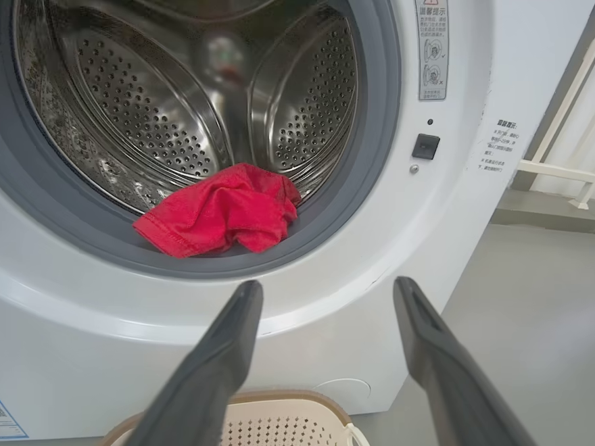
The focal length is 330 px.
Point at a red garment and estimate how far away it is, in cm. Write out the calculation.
Position in the image: (238, 206)
Opposite edges: (159, 248), (294, 187)
Span in the image = sqrt((294 - 159)**2 + (248 - 187)**2) = 148 px
Physical span ~ 14.6 cm
Depth = focal length * physical span / span in the image = 330 * 14.6 / 148 = 32.6 cm
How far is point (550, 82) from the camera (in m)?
0.272
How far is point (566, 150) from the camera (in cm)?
157.5
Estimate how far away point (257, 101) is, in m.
0.566
